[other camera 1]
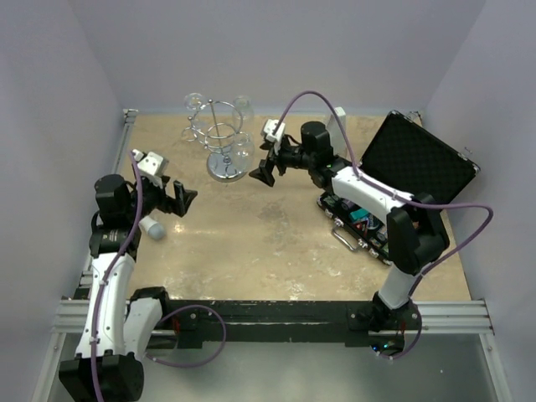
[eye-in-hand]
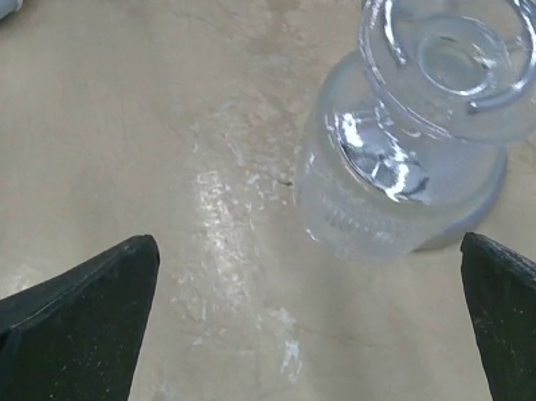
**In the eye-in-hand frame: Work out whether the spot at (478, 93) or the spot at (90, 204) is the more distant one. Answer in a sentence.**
Of the two, the spot at (478, 93) and the spot at (90, 204), the farther is the spot at (90, 204).

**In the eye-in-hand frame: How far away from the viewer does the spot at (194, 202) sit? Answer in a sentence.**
Looking through the camera, the spot at (194, 202) is about 36.6 cm away.

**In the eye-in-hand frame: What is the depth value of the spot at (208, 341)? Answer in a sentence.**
The spot at (208, 341) has a depth from the camera of 33.0 cm.

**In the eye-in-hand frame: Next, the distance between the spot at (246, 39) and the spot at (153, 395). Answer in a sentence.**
The estimated distance from the spot at (153, 395) to the spot at (246, 39) is 26.8 cm.

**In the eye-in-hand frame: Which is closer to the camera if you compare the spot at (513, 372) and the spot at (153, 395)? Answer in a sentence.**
Of the spot at (513, 372) and the spot at (153, 395), the one in front from the camera's view is the spot at (513, 372).

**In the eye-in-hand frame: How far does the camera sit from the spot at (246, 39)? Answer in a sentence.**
In camera coordinates, the spot at (246, 39) has a depth of 42.1 cm.

